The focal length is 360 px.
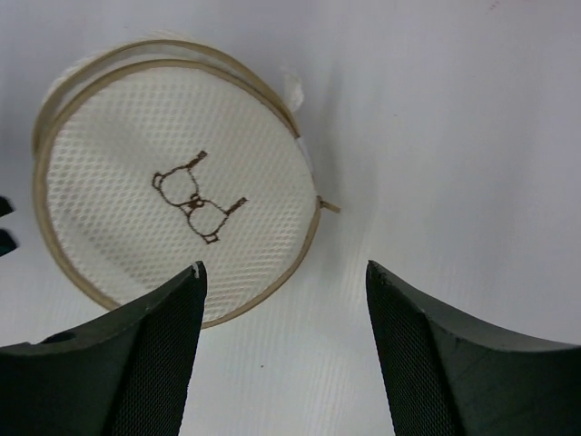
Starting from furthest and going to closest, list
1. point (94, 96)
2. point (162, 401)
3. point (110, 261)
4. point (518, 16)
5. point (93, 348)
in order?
point (518, 16), point (110, 261), point (94, 96), point (162, 401), point (93, 348)

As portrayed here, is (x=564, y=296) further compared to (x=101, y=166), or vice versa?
(x=564, y=296)

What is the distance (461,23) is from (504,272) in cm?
20.5

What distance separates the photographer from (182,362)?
0.114 m

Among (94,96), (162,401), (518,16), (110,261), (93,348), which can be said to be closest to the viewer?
(93,348)

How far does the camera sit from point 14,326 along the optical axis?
305mm

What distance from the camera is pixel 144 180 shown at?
19.0 cm

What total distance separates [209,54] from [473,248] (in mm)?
243

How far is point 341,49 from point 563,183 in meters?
0.209

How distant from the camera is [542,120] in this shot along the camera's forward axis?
0.927 feet

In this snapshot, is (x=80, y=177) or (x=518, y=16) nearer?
(x=80, y=177)

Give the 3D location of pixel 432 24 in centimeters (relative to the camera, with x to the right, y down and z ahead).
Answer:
(11.7, -15.8, 28.6)

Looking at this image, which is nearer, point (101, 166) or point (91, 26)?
point (101, 166)

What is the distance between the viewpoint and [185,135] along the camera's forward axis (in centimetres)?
19.0

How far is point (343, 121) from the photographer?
290 mm

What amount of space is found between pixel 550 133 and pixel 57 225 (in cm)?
35.2

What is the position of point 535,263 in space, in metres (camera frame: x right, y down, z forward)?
(0.199, 0.036, 0.284)

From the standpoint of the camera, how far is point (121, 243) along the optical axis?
0.195 meters

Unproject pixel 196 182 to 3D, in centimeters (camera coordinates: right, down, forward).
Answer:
(-5.1, -2.0, 19.8)

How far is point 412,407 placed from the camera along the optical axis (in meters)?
0.093

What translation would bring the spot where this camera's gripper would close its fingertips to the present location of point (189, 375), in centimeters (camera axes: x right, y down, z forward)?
(-3.3, 3.4, -2.7)

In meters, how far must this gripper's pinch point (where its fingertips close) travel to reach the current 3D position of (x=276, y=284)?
0.079

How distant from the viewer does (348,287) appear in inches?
11.45

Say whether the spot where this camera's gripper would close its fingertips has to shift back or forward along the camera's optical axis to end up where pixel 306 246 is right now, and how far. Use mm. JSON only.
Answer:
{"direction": "forward", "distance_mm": 75}

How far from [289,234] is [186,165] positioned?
72 mm

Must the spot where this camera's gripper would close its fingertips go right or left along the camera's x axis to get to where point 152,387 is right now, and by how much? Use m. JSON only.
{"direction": "left", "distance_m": 0.033}

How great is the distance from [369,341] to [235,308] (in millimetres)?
129
